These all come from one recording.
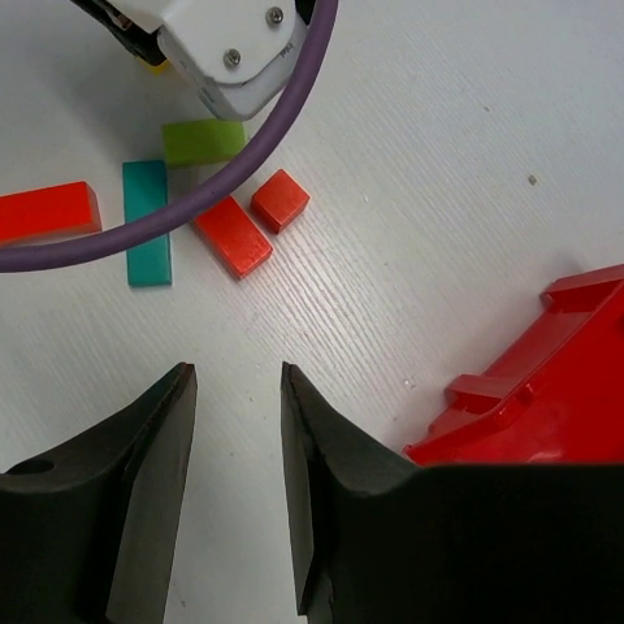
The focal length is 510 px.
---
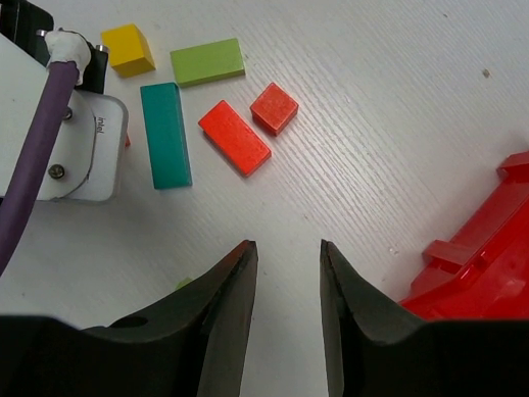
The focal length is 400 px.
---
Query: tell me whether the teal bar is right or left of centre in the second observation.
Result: left
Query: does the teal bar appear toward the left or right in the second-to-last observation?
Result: left
